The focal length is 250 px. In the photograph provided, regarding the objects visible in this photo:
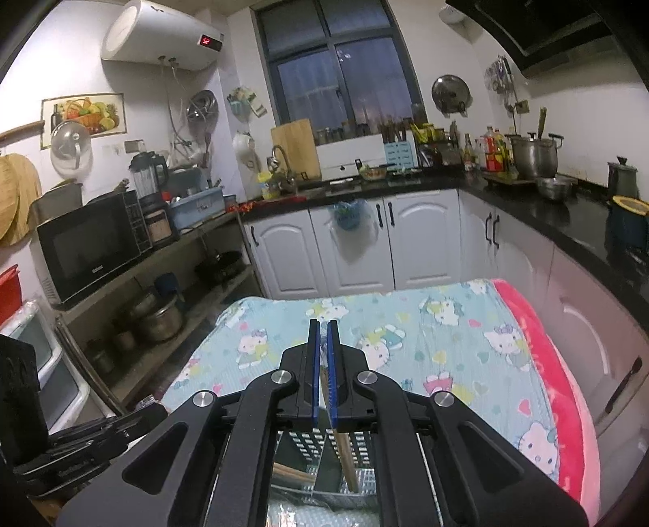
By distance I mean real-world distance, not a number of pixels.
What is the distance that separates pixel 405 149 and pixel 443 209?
649 mm

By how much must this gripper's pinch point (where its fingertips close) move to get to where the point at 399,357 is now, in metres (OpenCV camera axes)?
(0.137, 0.129, 0.285)

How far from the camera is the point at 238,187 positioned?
165.4 centimetres

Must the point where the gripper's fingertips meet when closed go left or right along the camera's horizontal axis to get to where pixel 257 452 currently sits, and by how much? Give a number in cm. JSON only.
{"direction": "left", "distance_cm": 1.7}

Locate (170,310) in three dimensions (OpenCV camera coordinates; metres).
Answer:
(-0.631, 0.185, 0.885)

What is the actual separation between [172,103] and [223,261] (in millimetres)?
1196

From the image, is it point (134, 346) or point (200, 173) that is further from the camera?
point (200, 173)

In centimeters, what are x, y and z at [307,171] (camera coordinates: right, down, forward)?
(-11.4, -70.6, 175.7)

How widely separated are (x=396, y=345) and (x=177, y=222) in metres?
1.087

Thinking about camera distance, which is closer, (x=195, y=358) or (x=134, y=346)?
(x=195, y=358)

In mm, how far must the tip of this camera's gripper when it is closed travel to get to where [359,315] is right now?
448

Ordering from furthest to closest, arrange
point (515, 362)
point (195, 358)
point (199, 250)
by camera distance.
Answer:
point (199, 250) > point (195, 358) > point (515, 362)

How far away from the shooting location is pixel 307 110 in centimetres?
172.7

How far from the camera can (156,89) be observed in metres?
1.045

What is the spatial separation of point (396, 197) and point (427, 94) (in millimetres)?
954

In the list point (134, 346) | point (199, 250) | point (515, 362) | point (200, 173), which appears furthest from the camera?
point (199, 250)

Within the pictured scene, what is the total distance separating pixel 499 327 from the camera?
39.1 centimetres

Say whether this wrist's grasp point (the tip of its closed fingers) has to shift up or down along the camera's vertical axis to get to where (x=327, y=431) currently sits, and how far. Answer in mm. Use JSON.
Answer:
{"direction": "down", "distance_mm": 131}

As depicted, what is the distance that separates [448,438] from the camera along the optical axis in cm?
4.7

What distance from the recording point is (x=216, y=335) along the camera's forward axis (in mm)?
609

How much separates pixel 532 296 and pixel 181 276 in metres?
1.687

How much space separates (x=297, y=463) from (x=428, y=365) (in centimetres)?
26.7

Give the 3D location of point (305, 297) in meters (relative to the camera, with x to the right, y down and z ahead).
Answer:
(-0.110, 0.202, 1.612)

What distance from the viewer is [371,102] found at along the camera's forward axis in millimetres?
1572

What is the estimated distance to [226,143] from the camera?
1.531 metres

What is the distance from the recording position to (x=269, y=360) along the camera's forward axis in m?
0.486

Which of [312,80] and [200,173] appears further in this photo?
[312,80]
